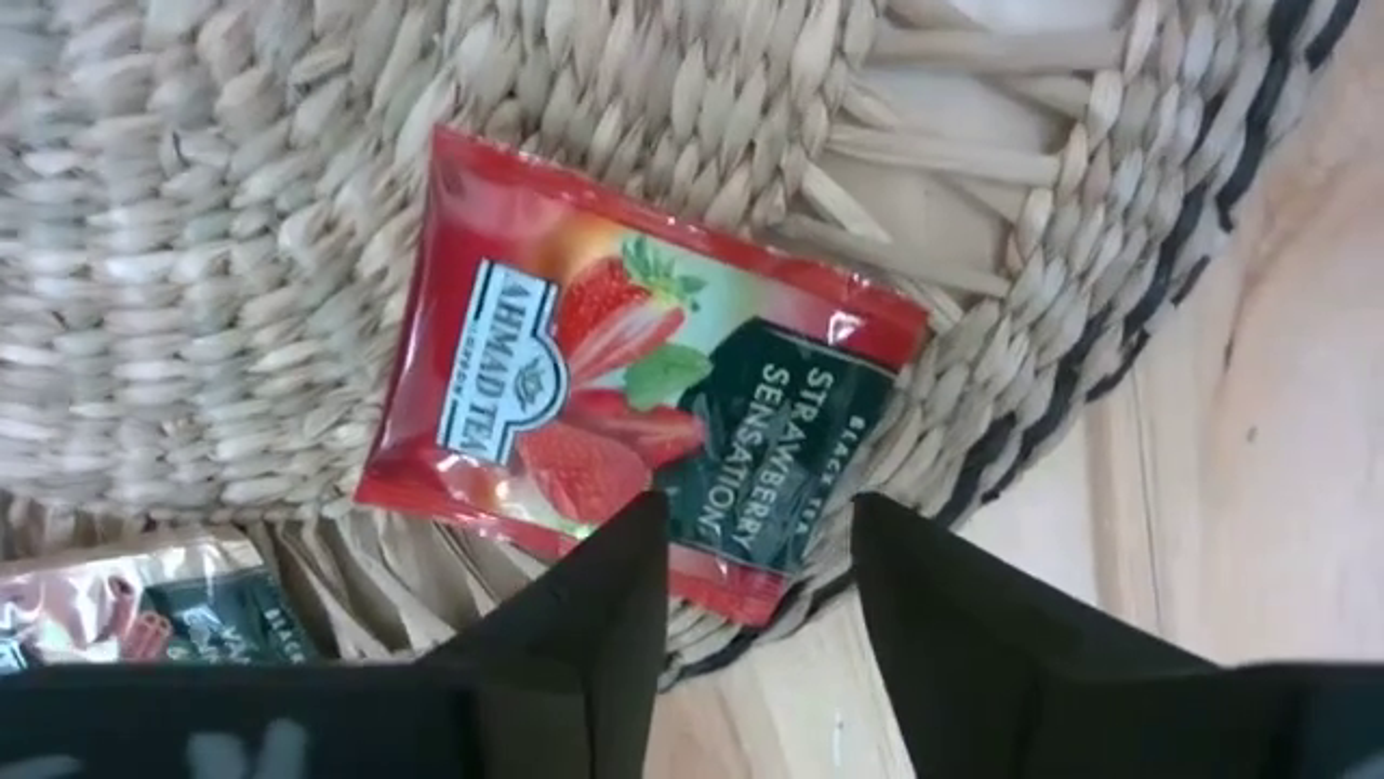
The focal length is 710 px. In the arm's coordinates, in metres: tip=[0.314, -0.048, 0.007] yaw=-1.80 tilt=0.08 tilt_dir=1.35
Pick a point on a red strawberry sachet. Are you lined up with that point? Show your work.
Red strawberry sachet: at (628, 423)
Where the gripper would land: (763, 492)
Offset right in the picture: about -0.021 m
Offset up in the picture: about 0.012 m
Picture right, in the arm's axes = (cos(yaw), sin(yaw)) = (cos(-1.80), sin(-1.80)) = (-0.227, -0.974)
Picture up, in the arm's axes = (-sin(yaw), cos(yaw)) = (0.974, -0.227)
Move = offset right * picture right + offset up * picture up = -0.021 * (-0.227, -0.974) + 0.012 * (0.974, -0.227) = (0.016, 0.018) m
New position = tip + move = (0.314, -0.048) + (0.016, 0.018) = (0.330, -0.030) m
Distance to move = sqrt(0.016^2 + 0.018^2) = 0.024 m
Lined up (within 0.02 m)? 0.024 >= 0.02, so no
